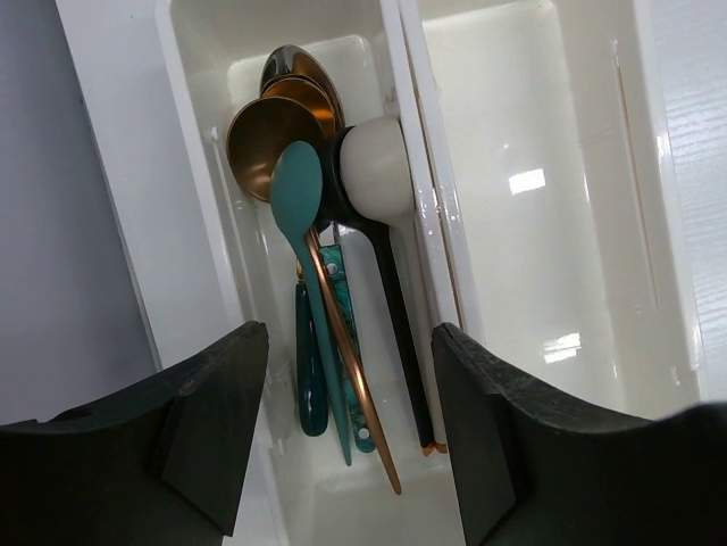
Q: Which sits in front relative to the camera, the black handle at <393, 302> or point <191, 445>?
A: point <191, 445>
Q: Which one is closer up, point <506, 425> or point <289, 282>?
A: point <506, 425>
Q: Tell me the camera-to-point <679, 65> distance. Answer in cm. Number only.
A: 23.3
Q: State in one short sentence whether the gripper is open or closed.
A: The gripper is open.
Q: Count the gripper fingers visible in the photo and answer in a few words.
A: Two gripper fingers
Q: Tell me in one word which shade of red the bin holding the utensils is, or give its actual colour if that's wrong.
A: White
